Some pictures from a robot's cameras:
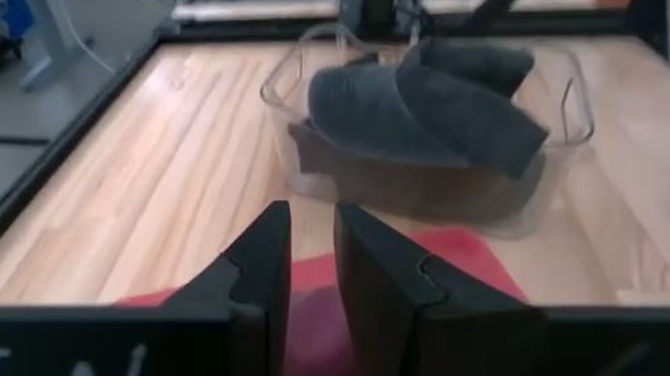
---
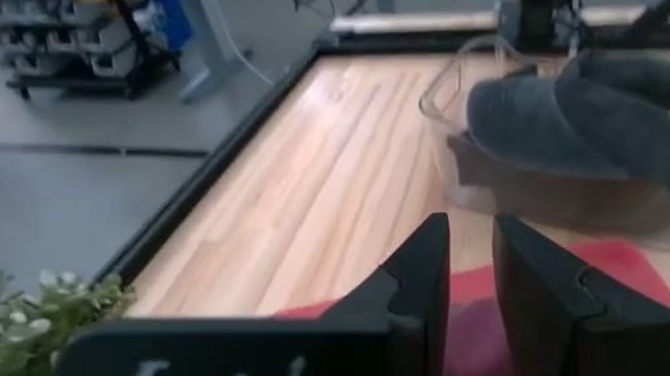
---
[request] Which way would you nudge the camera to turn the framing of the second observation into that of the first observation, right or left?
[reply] right
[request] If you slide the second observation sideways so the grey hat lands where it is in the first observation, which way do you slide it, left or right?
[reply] left
